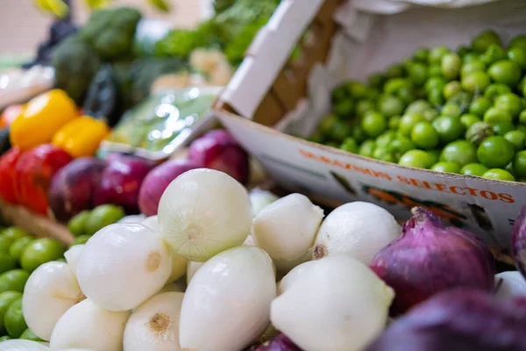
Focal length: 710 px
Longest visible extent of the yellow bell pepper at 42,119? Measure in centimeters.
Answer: 10.5
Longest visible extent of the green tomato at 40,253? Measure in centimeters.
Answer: 4.5
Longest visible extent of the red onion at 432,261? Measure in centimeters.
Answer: 7.7
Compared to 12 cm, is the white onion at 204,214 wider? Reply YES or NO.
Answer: NO
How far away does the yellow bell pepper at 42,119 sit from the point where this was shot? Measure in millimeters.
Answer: 1002
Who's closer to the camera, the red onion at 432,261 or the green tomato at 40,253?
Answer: red onion
